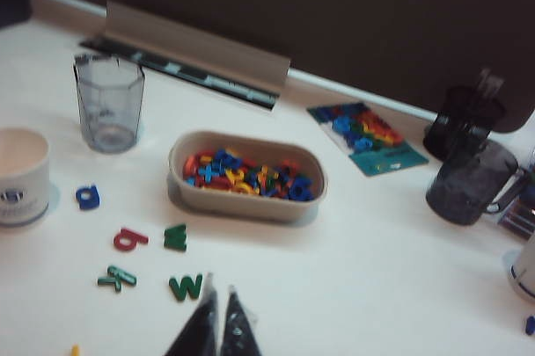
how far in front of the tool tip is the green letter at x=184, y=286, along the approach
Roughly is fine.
About 19 cm
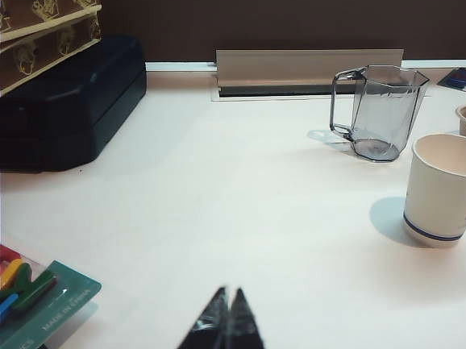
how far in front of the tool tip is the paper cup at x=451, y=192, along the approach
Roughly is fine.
About 18 cm
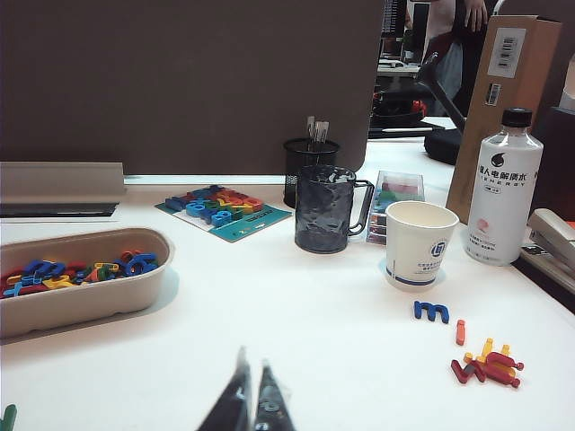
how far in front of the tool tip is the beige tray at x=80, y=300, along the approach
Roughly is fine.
About 20 cm
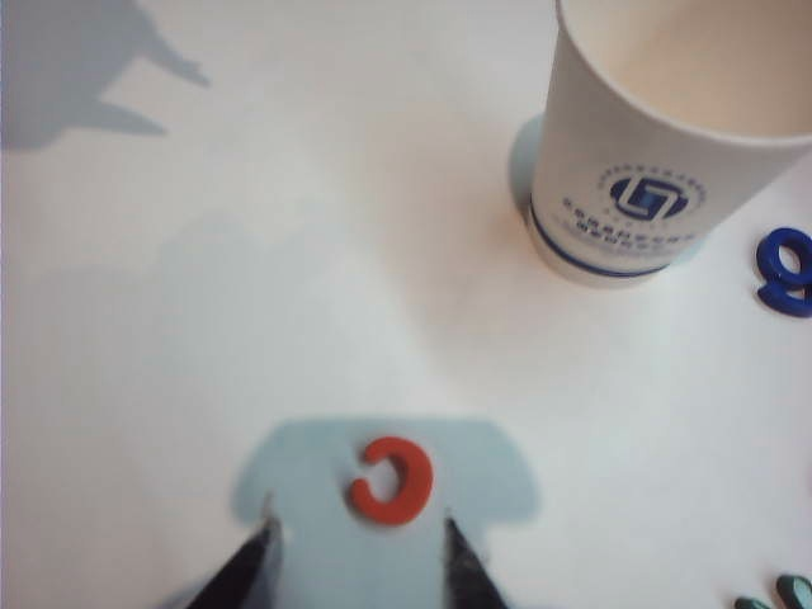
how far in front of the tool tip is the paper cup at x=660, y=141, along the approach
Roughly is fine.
About 6 cm
